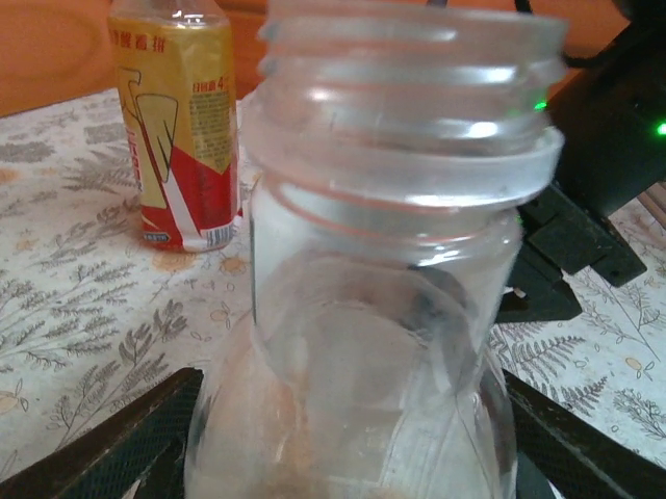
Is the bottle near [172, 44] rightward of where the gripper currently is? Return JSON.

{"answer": false}

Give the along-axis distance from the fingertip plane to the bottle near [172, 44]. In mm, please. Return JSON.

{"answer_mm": 156}

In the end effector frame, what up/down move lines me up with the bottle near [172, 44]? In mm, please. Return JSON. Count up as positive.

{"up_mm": 74}

